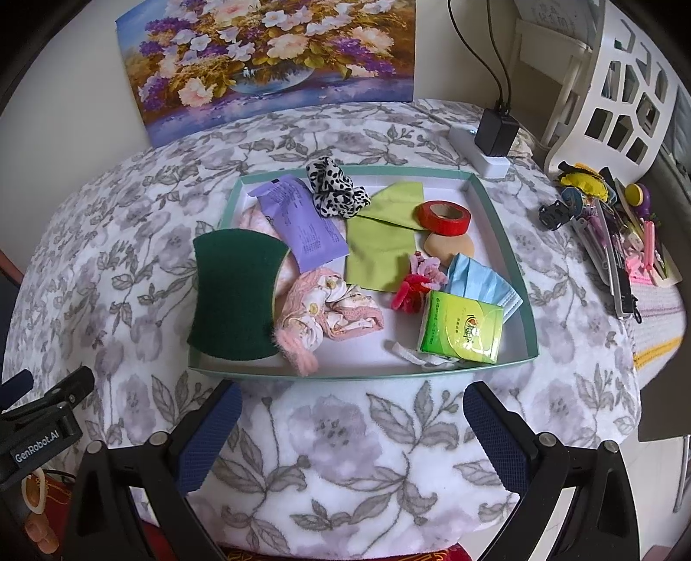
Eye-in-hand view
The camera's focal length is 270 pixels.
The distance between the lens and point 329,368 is 21 centimeters.
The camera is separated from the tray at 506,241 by 23 centimeters.
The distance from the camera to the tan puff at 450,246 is 24 centimeters.
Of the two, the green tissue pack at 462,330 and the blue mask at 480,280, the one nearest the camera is the green tissue pack.
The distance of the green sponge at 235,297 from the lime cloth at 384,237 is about 15 centimeters.
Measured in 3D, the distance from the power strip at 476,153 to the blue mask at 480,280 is 23 centimeters.
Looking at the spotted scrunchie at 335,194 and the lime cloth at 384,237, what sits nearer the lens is the spotted scrunchie.
